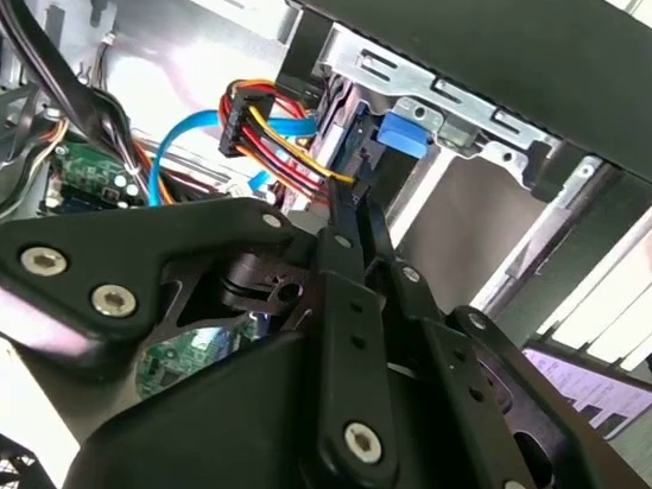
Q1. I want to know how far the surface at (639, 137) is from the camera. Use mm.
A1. 147 mm

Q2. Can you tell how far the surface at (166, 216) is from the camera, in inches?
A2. 3.7 in

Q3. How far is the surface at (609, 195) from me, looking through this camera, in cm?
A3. 15.7 cm

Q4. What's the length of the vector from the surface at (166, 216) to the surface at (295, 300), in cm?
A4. 3.8 cm

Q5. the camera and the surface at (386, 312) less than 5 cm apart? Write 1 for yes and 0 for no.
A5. 0

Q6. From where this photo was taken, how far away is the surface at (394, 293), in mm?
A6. 118 mm

